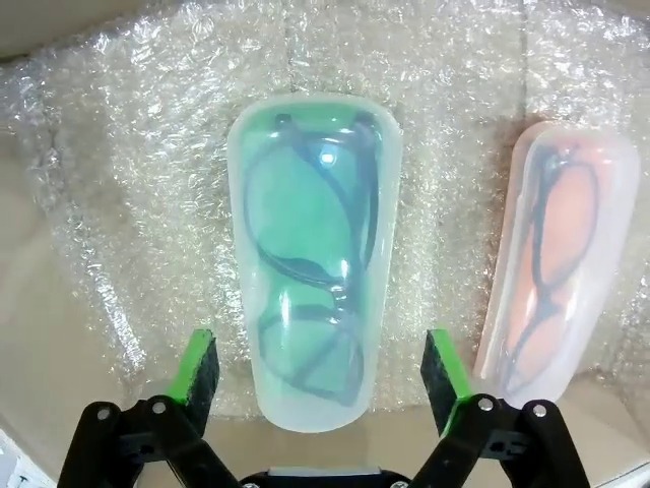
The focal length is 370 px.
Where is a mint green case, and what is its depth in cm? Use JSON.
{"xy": [310, 264], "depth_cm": 14.3}
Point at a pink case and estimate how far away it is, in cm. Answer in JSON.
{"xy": [558, 259], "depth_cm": 14.4}
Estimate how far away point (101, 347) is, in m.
0.18
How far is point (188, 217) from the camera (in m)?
0.16
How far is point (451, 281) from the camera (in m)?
0.17
